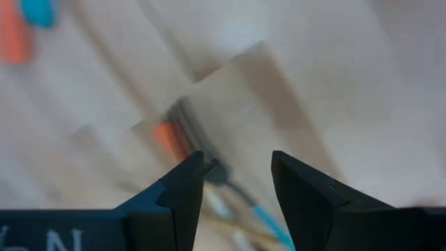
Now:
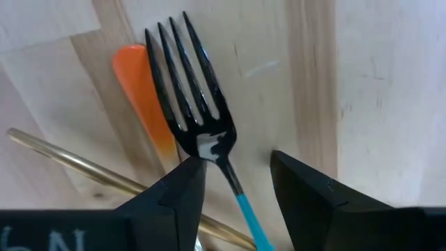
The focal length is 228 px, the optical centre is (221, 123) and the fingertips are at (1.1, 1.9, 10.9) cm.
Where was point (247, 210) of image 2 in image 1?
[268, 217]
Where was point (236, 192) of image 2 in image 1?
[251, 204]
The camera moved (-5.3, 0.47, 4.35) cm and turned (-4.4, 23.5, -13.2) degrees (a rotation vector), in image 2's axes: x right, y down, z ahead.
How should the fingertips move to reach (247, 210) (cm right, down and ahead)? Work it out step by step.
Match in image 1: (268, 217)
Lens distortion: small
With the camera's turn undone = (268, 217) rotated by (4.4, -23.5, 13.2) degrees = (153, 196)
Disparity in x = 153 - 247 = -94 px
Pixels from centre = 153 - 221 = -68 px
Depth = (focal length × move right - pixels from centre × move ahead) / disparity = (228 × (-5.3) - (-68) × 4.35) / (-94) = (-1208.4 - (-295.8)) / (-94) = -912.6 / (-94) = 9.7 cm
Right of the camera = (x - centre x) × depth / focal length = (247 - 221) × 9.7 / 228 = 1.1 cm
Down from the camera = (y - centre y) × depth / focal length = (210 - 123) × 9.7 / 228 = 3.7 cm
Offset = (right, down, depth) - fingertips = (1.1, 3.7, 9.7) - (1.1, 1.9, 10.9) = (0.0, 1.8, -1.2) cm
If I closed now, would that point be between the fingertips? maybe
